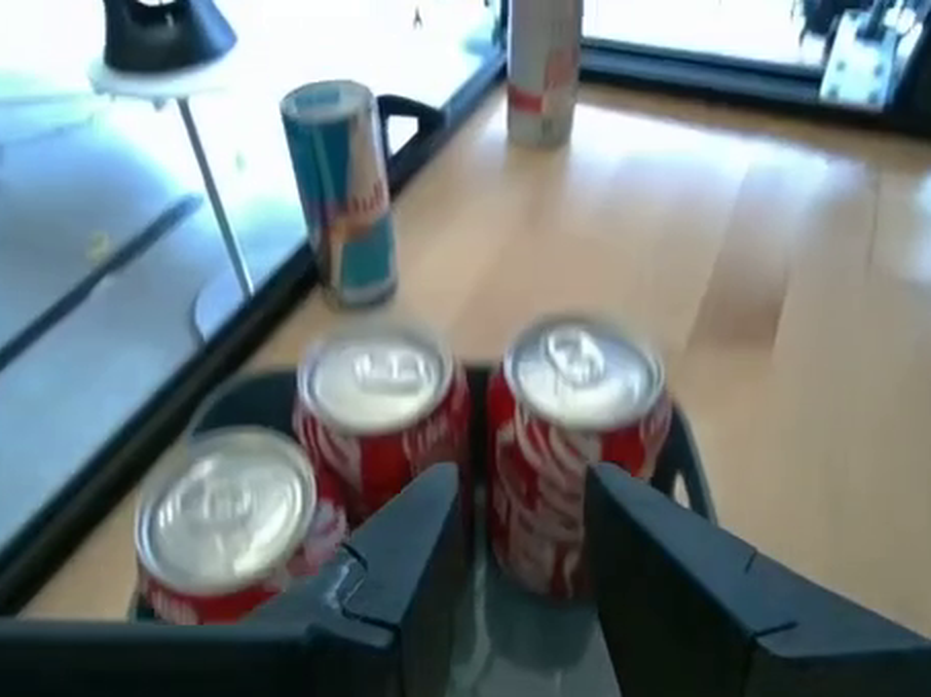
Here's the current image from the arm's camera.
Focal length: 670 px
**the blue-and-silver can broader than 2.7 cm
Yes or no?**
yes

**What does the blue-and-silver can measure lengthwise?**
13.4 cm

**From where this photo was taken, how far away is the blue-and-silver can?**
36.3 cm

